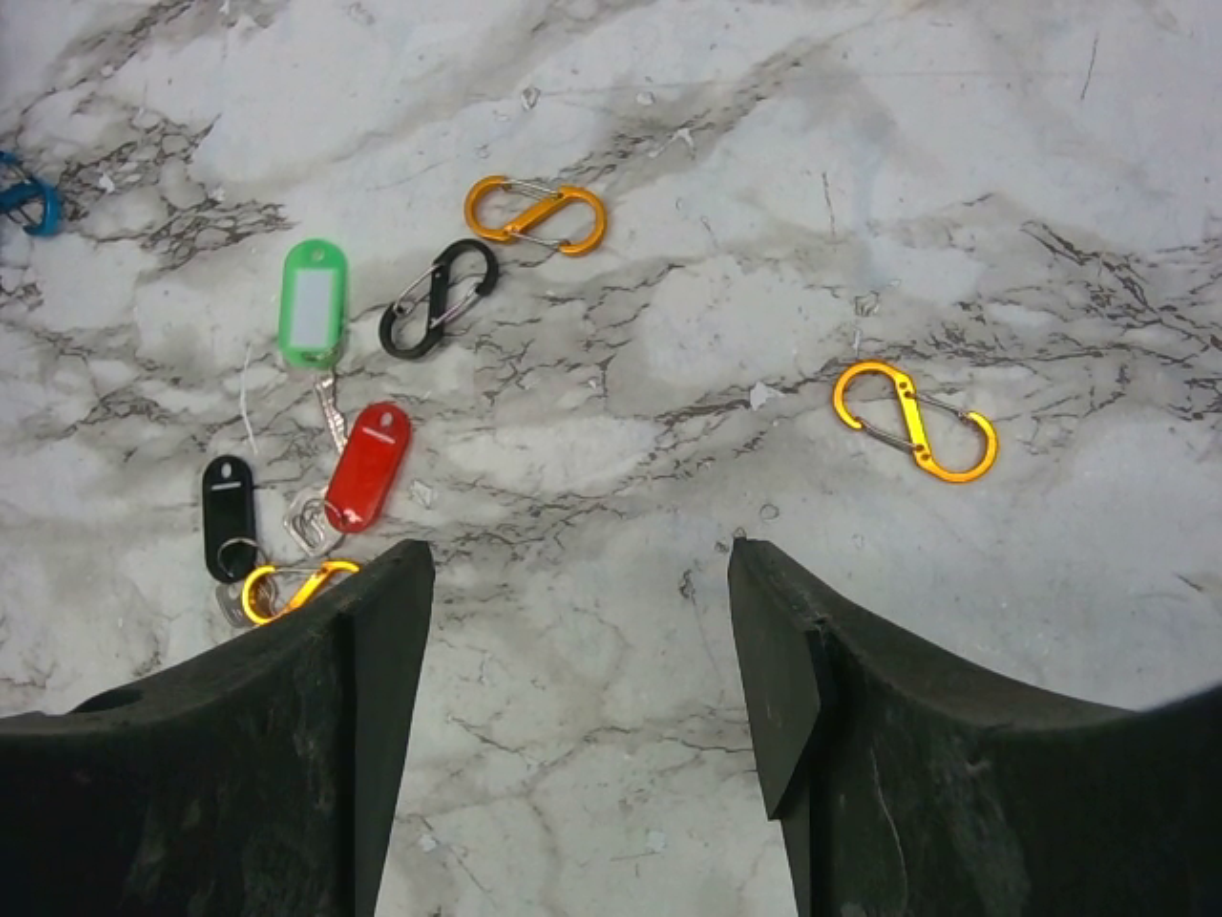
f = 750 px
> If the red key tag @ <379, 438> tows the orange S-clip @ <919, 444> behind it, which way is the pair heading in the image, left or right?
left
> Is a small leftward camera yaw a good way to centre the green key tag @ <312, 291>?
yes
> If image x increased to the left instead, would the x of the blue clip minus the x of the orange S-clip be positive or negative?
positive
> To turn away from the blue clip, should the wrist camera pan right or left?
right
> If only the right half of the picture were kept, would the black key tag @ <231, 553> be cropped out?
yes
> When the black key tag @ <231, 553> is dragged toward the photo's centre, which side of it trails, right or left?
left
